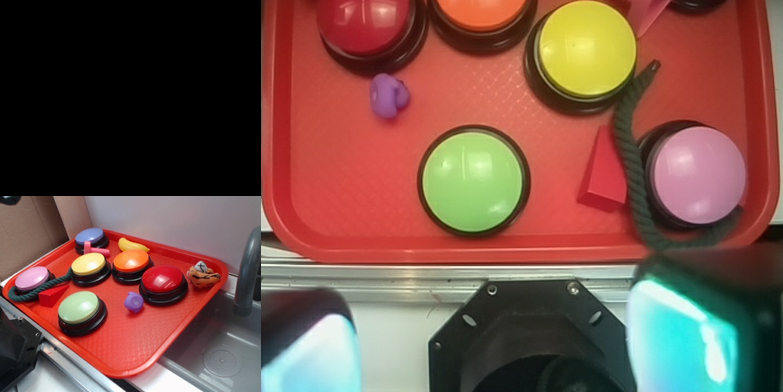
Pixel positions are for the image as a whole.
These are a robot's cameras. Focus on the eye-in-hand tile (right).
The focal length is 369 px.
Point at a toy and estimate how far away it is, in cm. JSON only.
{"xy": [390, 96], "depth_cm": 26.5}
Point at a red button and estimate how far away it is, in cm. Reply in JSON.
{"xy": [369, 12], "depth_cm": 25.4}
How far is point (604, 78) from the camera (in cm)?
26.2
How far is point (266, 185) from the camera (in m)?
0.28
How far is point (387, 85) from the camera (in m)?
0.27
